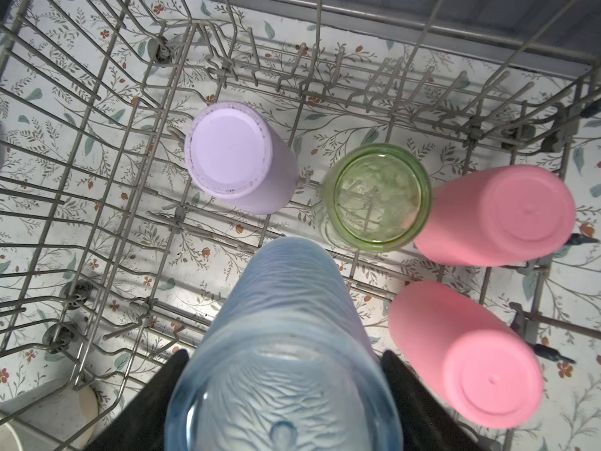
1. Where in the image can you see the green tumbler?
(x=375, y=197)
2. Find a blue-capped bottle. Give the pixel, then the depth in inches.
I can't spot any blue-capped bottle.
